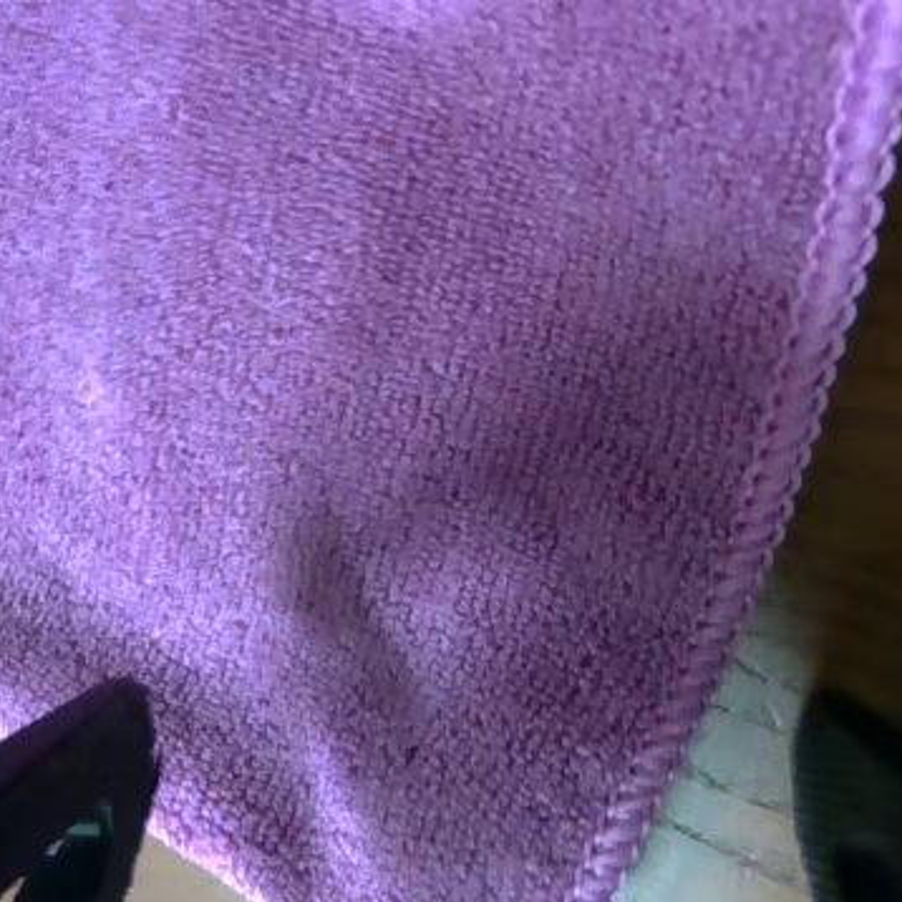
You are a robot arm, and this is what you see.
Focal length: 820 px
If the gripper were to line up with the cloth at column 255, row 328, would it shift left or right? Return JSON.
Answer:
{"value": "left"}
What vertical correction in the tool frame aligns the tool tip with the cloth? (in cm) Return JSON. Positive means up.
Answer:
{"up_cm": 4.1}
Give the depth of the cloth relative to the camera. (in cm) Return JSON.
Answer:
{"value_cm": 10.8}
